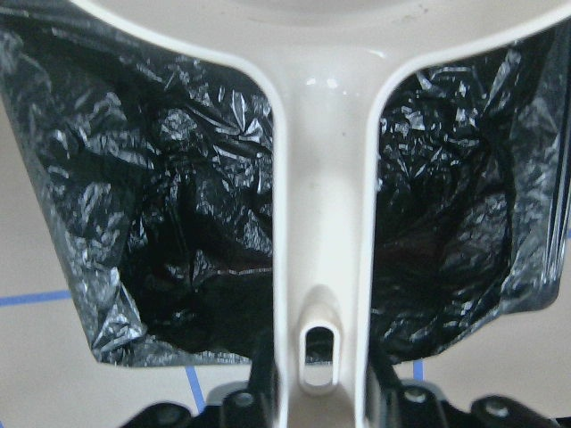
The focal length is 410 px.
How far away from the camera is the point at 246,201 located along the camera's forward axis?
1.120 feet

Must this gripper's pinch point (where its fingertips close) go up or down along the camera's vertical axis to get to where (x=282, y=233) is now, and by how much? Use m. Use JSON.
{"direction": "up", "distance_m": 0.052}

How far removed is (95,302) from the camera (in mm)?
255

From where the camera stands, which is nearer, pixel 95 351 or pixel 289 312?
pixel 289 312

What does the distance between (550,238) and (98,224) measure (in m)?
0.267

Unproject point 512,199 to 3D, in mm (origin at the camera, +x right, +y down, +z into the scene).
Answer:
(131, -9, 241)

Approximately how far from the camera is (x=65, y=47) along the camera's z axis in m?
0.224

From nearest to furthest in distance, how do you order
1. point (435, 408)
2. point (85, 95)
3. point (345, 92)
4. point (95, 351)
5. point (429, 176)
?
1. point (435, 408)
2. point (345, 92)
3. point (85, 95)
4. point (95, 351)
5. point (429, 176)

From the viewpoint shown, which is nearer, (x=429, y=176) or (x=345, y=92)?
(x=345, y=92)

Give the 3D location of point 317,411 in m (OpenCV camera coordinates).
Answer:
(0.011, 0.071, 0.150)

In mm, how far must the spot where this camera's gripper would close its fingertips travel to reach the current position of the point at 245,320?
144

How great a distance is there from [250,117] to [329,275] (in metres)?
0.202

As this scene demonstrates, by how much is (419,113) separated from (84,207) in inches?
9.32

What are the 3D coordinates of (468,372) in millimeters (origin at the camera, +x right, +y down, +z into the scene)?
(190, 164, 432)

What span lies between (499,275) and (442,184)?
3.51 inches

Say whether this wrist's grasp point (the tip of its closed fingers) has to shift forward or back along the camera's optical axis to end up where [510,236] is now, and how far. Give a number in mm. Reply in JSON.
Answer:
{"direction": "forward", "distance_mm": 89}

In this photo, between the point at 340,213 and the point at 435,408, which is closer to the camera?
the point at 435,408

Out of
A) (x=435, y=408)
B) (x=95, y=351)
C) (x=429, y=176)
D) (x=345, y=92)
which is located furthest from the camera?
(x=429, y=176)

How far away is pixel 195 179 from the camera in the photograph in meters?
0.332

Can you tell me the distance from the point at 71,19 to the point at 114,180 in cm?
8.9

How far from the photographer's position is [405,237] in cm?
33.6

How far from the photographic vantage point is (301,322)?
0.470 feet

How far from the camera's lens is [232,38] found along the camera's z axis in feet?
0.435

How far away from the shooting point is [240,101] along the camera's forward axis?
312 mm

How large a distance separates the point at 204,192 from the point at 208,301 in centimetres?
8.7

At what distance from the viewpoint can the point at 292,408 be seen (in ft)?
0.490

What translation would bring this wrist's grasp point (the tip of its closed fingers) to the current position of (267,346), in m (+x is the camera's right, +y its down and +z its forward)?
(-0.019, -0.010, -0.011)
